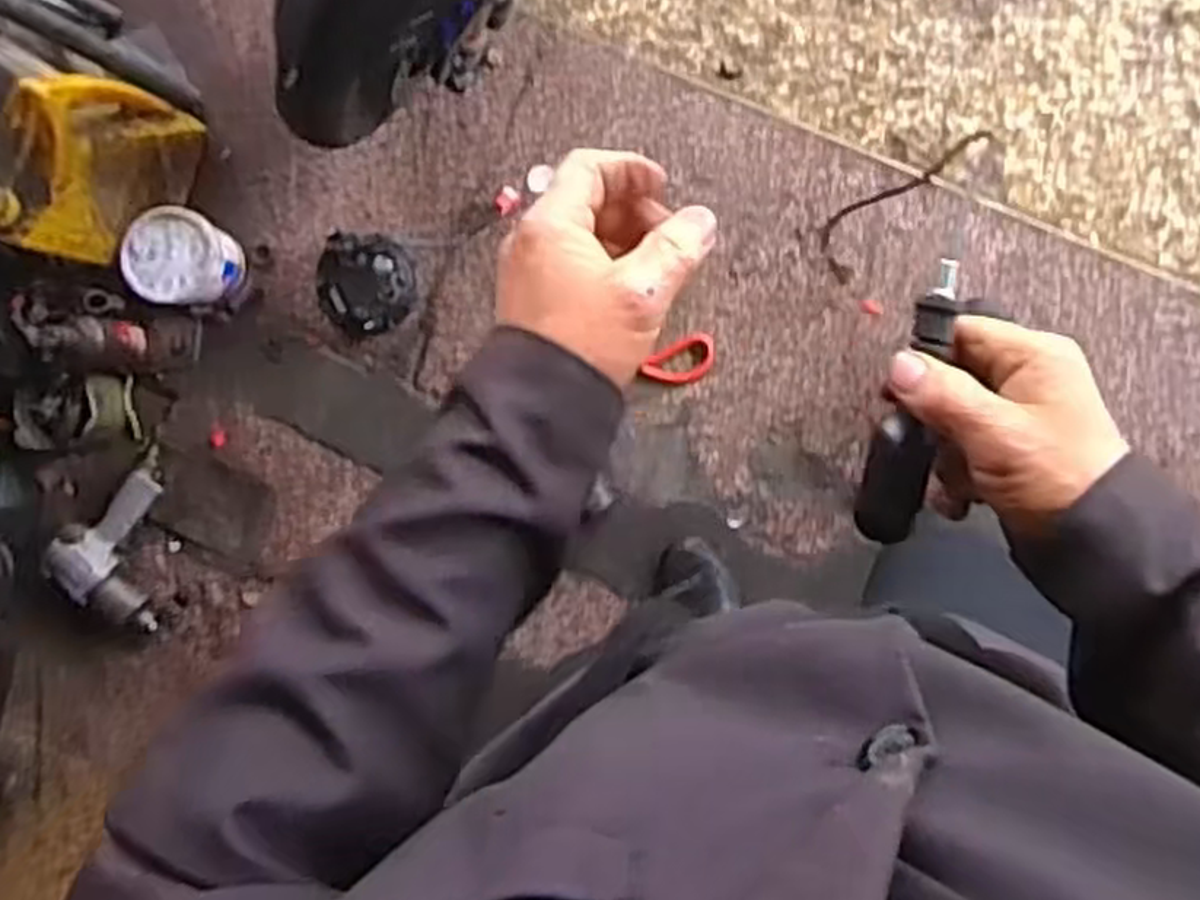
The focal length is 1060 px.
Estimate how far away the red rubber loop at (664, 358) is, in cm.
138.9
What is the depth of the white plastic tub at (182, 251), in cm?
137.7
